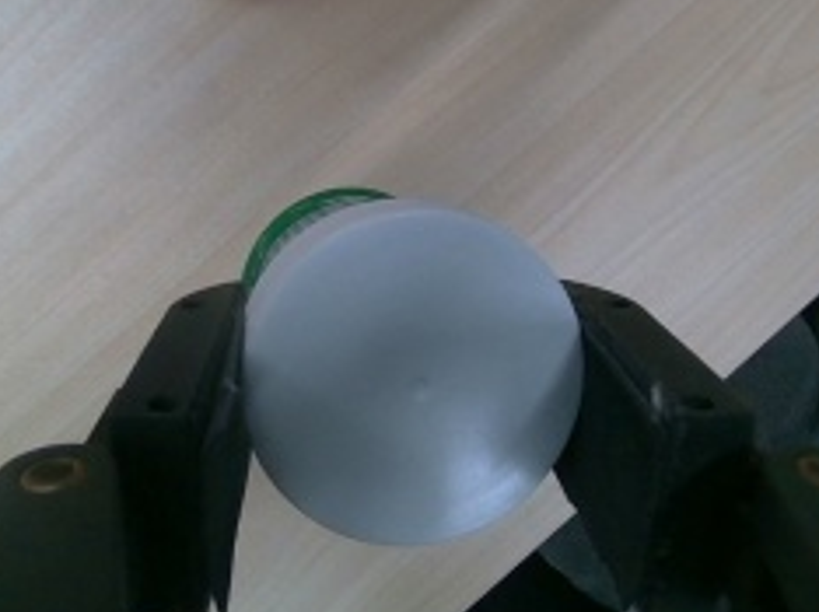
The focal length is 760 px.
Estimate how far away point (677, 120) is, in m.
0.23
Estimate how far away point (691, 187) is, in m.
0.24
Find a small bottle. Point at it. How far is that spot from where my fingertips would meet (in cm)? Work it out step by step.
Where the fingertips would meet: pixel (390, 344), depth ≈ 11.4 cm
Small bottle: pixel (411, 326), depth ≈ 8.6 cm
Ahead = object depth - fingertip depth = 8.6 - 11.4 = -2.8 cm
Right of the fingertips ≈ 0.0 cm
Down from the fingertips ≈ -0.4 cm
Total distance = √(ahead² + right² + down²) = √((-2.8)² + 0.0² + (-0.4)²) = 2.8 cm
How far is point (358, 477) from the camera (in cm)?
8.7
